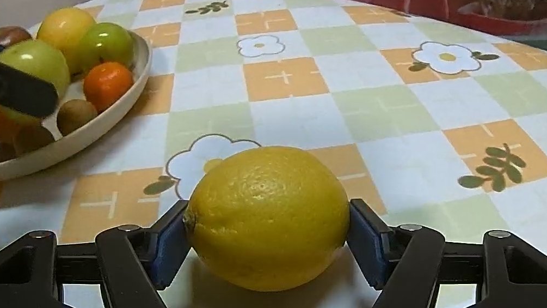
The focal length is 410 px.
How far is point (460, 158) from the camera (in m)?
0.21
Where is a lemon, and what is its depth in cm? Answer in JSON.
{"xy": [269, 218], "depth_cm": 11.4}
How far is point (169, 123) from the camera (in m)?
0.26
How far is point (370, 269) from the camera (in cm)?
10.3
